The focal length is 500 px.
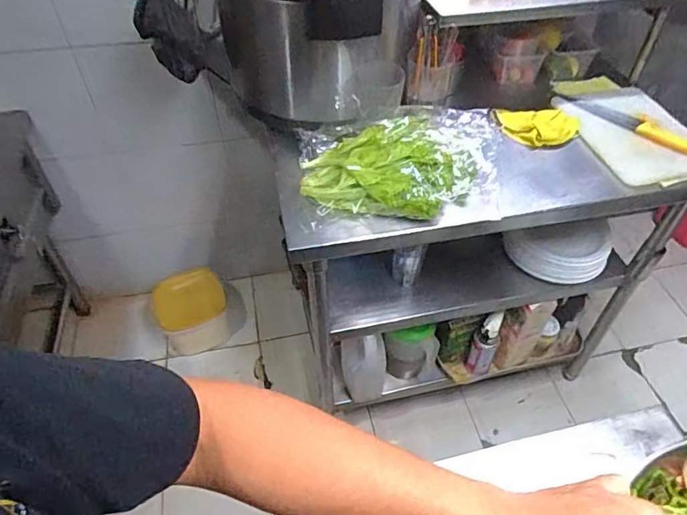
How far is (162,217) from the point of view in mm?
1767

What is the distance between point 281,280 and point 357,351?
755 mm

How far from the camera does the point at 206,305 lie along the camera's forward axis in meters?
1.85

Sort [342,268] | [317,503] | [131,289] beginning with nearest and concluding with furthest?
[317,503] < [342,268] < [131,289]

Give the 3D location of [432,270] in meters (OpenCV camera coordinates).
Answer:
(0.233, 0.035, 1.308)

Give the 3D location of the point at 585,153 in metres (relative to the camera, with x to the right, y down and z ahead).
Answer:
(0.504, -0.216, 1.022)

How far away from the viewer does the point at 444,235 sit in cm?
90.1

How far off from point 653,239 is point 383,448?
3.475ft

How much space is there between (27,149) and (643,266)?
5.558ft

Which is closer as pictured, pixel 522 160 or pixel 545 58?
pixel 522 160

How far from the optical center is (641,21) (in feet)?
4.86

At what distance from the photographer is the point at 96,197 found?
5.446 ft

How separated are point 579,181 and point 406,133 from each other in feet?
1.18

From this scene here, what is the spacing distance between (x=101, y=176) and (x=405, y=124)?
1115 millimetres

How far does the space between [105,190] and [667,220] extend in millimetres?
1605

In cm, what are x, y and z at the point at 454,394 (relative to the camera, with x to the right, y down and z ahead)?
(37.6, 46.1, 168.3)

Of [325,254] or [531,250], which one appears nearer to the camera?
[325,254]

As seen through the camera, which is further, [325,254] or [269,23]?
[269,23]

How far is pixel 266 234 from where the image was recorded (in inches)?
73.13

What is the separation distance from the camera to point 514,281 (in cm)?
124.7

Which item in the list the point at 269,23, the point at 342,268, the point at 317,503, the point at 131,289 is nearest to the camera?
the point at 317,503

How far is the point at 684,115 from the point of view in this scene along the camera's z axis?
7.009 ft

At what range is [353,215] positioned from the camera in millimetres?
881
